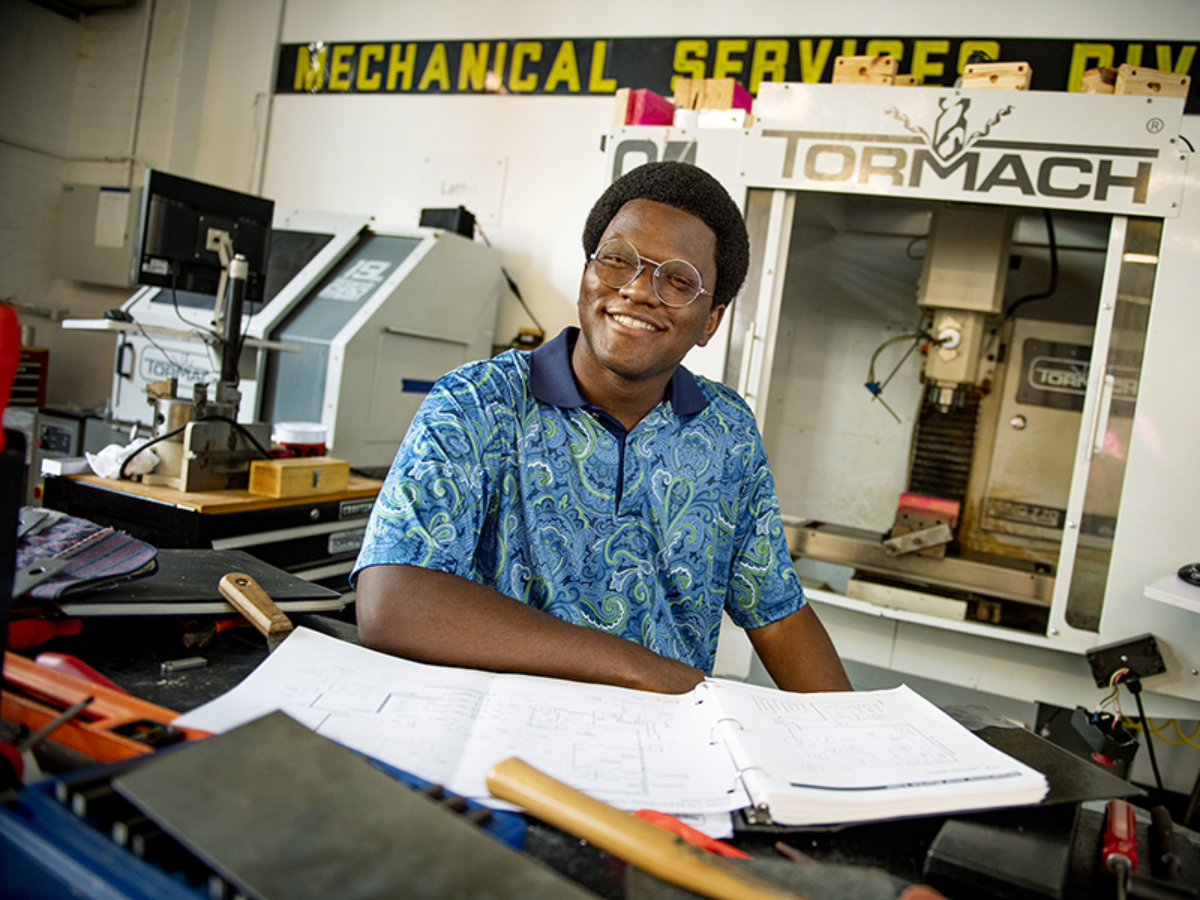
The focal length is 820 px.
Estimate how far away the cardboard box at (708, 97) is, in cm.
239.8
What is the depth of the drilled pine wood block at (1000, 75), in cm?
213.1
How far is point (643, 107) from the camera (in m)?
2.445
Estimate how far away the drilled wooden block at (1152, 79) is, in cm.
206.2
